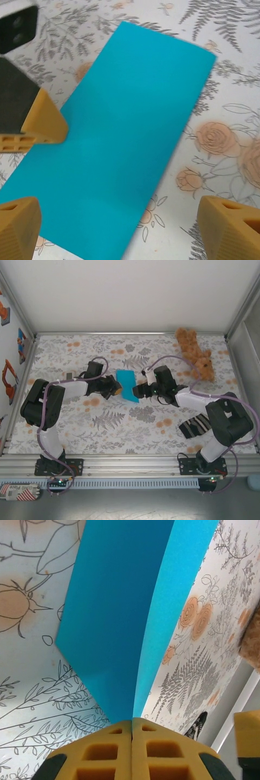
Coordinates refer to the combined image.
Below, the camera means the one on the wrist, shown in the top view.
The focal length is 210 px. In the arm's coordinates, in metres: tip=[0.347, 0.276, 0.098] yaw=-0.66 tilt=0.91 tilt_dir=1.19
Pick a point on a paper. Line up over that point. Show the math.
Paper: pixel (117, 135)
Going straight down, the gripper lands at: (154, 213)
Offset right in the image ≈ -0.026 m
Offset up in the image ≈ 0.062 m
Image right, in the arm's axes = (cos(yaw), sin(yaw)) = (cos(-0.66), sin(-0.66)) = (0.790, -0.613)
Image up, in the arm's axes = (-sin(yaw), cos(yaw)) = (0.613, 0.790)
Move = offset right × image right + offset up × image up = -0.026 × (0.790, -0.613) + 0.062 × (0.613, 0.790) = (0.017, 0.065) m
Goal = tip + move = (0.347, 0.276) + (0.017, 0.065) = (0.364, 0.341) m
Distance to move = √(0.017² + 0.065²) = 0.067 m
Lined up before the move (within 0.02 m)? 0.067 ≥ 0.02, so no
